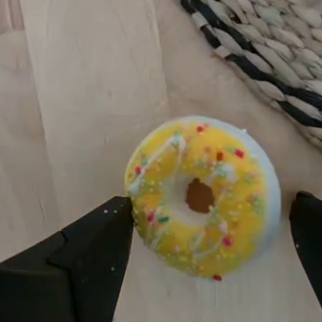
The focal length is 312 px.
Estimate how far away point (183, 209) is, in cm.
9.4
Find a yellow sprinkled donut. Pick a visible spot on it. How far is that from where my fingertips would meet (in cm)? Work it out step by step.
Where the fingertips would meet: pixel (212, 204), depth: about 10.9 cm
Yellow sprinkled donut: pixel (200, 196), depth: about 9.4 cm
Forward = object depth - fingertip depth = 9.4 - 10.9 = -1.5 cm
Right of the fingertips: about -0.5 cm
Down from the fingertips: about -0.5 cm
Distance = sqrt(forward^2 + right^2 + down^2) = sqrt((-1.5)^2 + (-0.5)^2 + (-0.5)^2) = 1.7 cm
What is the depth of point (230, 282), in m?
0.11
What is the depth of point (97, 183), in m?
0.11
